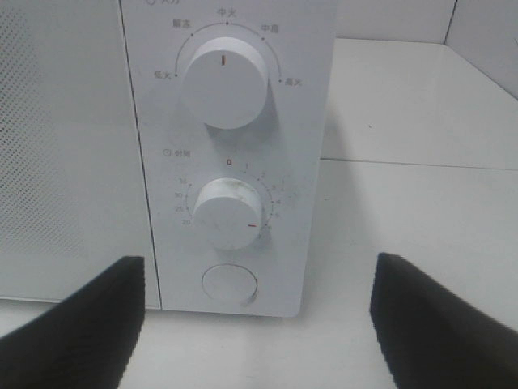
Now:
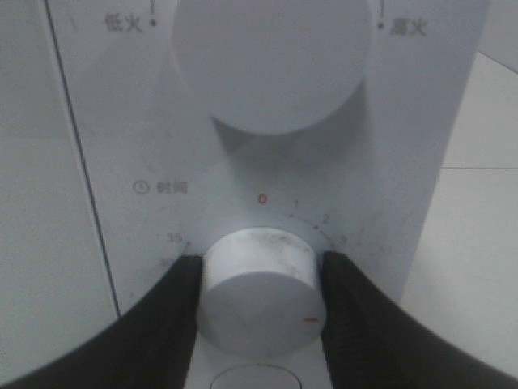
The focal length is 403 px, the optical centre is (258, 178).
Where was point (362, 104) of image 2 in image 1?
[274, 126]
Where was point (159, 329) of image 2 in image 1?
on the gripper
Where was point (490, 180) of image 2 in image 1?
[440, 178]
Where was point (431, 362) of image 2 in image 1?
on the gripper
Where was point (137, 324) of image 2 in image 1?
on the gripper
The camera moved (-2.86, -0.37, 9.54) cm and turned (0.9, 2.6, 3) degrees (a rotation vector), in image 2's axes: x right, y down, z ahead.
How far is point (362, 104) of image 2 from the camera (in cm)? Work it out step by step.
Match in image 1: (274, 126)
Lens distortion: small
Without the rotation = (274, 126) rotated by (-0.9, -2.6, -3) degrees = (253, 132)
Disparity in x = 253 - 362 = -109 px
Pixels from centre = 253 - 258 = -5 px
Depth = (focal length · move right - pixels from centre · move ahead) / disparity = (403 · (-2.86) - (-5) · 9.54) / (-109) = (-1152.58 - (-47.7)) / (-109) = -1104.88 / (-109) = 10.1 cm
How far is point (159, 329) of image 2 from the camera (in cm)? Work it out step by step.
Match in image 1: it moves with the camera, so can't triangulate
Estimated depth ≈ 7.8 cm
